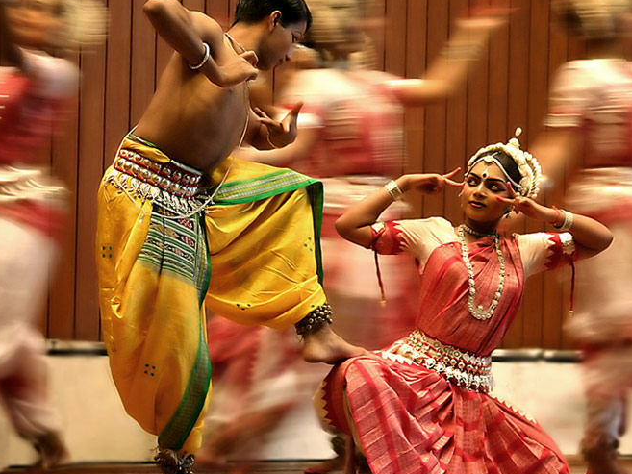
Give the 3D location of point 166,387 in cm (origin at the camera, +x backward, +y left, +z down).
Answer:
(-608, 39, 39)

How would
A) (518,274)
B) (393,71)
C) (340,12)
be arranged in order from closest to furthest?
(518,274)
(340,12)
(393,71)

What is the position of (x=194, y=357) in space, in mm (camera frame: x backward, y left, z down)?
(-6119, 316, 314)

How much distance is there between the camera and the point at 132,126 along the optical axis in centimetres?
913

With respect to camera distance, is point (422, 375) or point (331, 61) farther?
point (331, 61)

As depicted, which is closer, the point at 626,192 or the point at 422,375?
the point at 422,375

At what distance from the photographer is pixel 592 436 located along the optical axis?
7.63 meters

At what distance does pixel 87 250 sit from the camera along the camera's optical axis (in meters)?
9.14

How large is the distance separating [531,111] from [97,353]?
2.31m

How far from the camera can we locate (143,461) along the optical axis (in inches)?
341

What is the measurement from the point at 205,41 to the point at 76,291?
3278mm

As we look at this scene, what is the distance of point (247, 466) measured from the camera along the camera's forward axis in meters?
7.81

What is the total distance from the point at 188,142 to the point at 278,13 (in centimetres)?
51

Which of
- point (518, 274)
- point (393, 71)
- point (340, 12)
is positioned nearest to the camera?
point (518, 274)

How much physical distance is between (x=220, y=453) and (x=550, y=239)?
1.51 metres

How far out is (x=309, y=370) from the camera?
7.99m

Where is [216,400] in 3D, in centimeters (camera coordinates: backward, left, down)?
(-804, 34, 56)

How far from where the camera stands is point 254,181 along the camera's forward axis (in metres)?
6.57

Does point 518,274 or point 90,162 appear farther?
point 90,162

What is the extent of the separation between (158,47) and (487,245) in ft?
9.03

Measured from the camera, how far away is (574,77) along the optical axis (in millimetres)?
8143

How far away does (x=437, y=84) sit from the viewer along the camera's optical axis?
8.63m

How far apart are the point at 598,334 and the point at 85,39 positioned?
2.24 m
